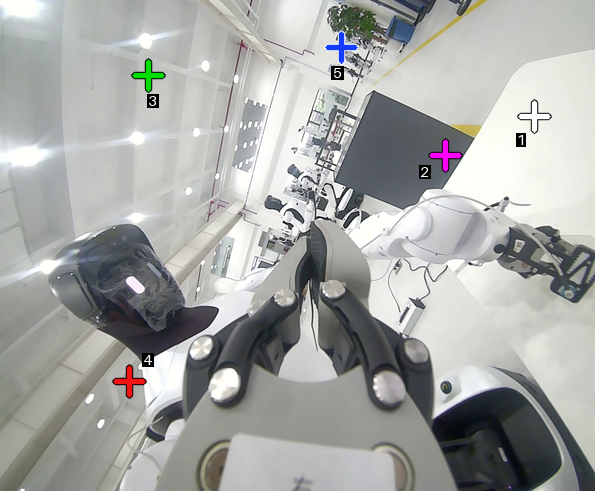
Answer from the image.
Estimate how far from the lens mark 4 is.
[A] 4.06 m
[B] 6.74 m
[A] 4.06 m
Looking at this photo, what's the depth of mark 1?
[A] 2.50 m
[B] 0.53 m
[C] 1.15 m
[B] 0.53 m
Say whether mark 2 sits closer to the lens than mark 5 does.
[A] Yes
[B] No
[A] Yes
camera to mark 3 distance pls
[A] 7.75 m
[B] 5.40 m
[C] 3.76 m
[C] 3.76 m
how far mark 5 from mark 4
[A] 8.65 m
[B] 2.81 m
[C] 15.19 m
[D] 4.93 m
[A] 8.65 m
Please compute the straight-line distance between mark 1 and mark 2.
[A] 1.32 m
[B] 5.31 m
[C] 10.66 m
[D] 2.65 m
[A] 1.32 m
